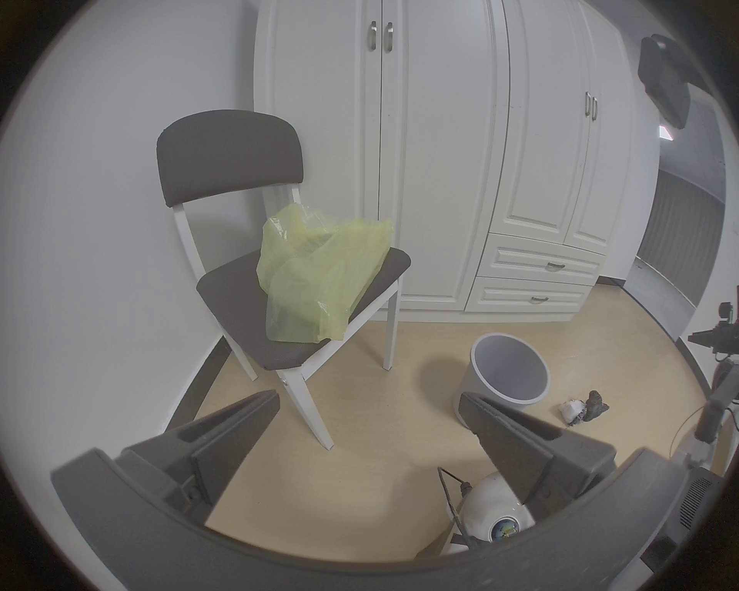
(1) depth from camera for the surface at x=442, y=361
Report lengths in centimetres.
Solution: around 72.6 centimetres
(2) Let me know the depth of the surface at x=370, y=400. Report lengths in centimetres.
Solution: around 60.0 centimetres
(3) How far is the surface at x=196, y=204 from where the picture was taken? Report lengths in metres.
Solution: around 0.499 metres
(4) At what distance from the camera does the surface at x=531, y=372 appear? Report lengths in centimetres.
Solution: around 44.8 centimetres
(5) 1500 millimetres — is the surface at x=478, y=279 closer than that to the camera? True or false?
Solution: true
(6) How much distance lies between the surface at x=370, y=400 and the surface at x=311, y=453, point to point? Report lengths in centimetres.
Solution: around 24.4 centimetres
